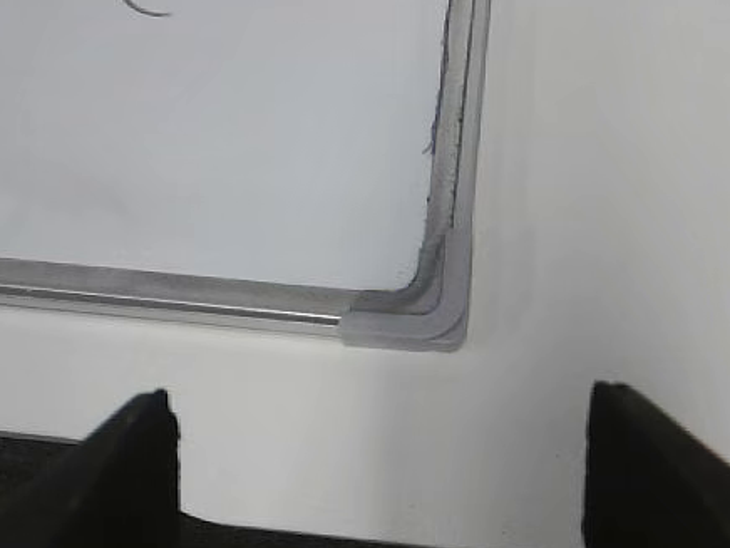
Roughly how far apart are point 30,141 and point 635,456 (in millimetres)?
334

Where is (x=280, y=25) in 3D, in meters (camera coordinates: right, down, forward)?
(-0.039, -0.114, 0.380)

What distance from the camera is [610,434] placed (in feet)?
0.343

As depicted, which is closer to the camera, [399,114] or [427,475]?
[427,475]

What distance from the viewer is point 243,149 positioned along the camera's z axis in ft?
1.172

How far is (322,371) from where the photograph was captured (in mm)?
324

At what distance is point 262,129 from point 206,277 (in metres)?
0.072

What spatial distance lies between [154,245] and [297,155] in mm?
71

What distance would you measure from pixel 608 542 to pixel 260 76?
0.989 ft

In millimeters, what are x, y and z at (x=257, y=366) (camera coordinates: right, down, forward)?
(-43, 37, 327)

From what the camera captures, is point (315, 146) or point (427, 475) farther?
point (315, 146)

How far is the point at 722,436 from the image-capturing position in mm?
301

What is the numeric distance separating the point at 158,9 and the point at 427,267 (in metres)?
0.184

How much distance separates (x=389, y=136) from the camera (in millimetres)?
354

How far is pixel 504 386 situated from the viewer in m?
0.315

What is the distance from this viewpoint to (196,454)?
316mm

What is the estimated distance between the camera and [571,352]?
31.8 centimetres

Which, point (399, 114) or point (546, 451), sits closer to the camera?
point (546, 451)

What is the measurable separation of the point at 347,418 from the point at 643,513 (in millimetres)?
226

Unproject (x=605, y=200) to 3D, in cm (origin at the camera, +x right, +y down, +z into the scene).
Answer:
(10.0, -3.1, 34.0)

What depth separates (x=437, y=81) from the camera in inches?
14.26
